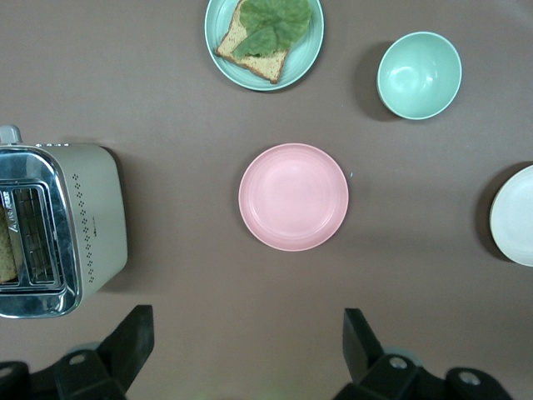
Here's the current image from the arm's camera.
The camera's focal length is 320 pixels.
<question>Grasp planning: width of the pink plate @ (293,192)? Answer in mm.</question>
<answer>199 millimetres.</answer>
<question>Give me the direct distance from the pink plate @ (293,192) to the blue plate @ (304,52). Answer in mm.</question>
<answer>244 millimetres.</answer>
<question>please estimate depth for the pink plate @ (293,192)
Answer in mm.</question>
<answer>602 millimetres.</answer>
